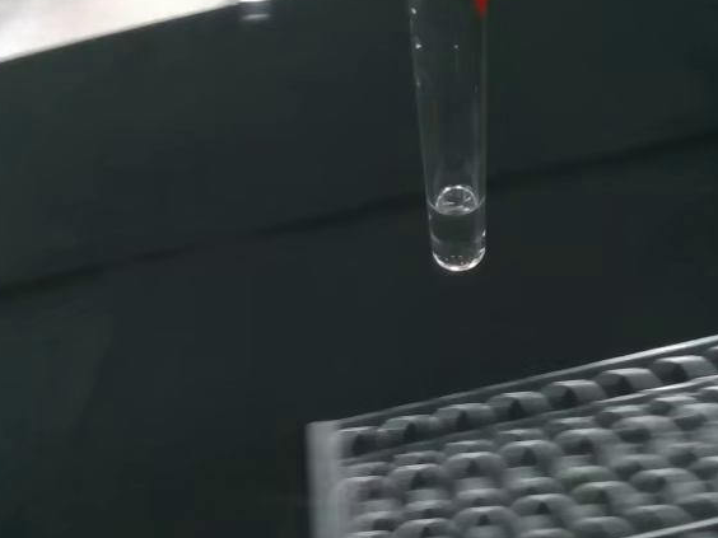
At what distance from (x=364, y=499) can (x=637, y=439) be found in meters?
0.13

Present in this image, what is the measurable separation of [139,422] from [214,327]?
2.99 inches

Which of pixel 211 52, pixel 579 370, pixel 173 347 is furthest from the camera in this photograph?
pixel 211 52

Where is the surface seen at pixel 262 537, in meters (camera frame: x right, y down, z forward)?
(-0.050, 0.139, 0.406)

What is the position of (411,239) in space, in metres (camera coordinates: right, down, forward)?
(0.036, -0.020, 0.522)

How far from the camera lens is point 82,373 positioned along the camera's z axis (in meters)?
0.51

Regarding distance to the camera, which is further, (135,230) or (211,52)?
(211,52)

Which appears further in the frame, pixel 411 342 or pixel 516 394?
pixel 411 342

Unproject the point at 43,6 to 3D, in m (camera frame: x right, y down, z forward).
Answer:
(-1.022, -0.854, 2.539)

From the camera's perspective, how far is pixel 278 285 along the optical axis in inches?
20.53

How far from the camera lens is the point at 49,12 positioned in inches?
98.62

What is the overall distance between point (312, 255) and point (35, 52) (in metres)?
0.47

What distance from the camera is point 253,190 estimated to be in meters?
0.59

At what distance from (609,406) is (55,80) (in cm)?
62.7

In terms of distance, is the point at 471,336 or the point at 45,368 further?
the point at 45,368

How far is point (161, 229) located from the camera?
585 mm

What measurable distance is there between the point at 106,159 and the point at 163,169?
2.42 inches

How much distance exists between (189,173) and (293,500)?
0.31 m

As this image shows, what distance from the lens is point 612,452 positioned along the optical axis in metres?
0.36

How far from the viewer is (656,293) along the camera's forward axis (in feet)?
1.48

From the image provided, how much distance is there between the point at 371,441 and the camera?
14.80 inches

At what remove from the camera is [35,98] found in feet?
2.48

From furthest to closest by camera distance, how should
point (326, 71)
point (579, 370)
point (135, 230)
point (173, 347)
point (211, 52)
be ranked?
point (211, 52), point (326, 71), point (135, 230), point (173, 347), point (579, 370)
